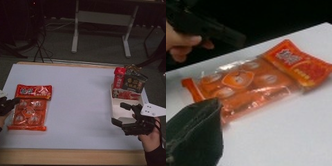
**Question:** Give me the range from the camera to the sachet at (299, 64). (Unit: mm)
**Answer:** About 541 mm.

**Question:** Estimate how far from the lens the pack at (234, 84) is. (Unit: mm)
**Answer:** About 492 mm.

**Question:** Does the surface at (321, 21) lie beyond 3700 mm of the camera?
**Answer:** Nope.

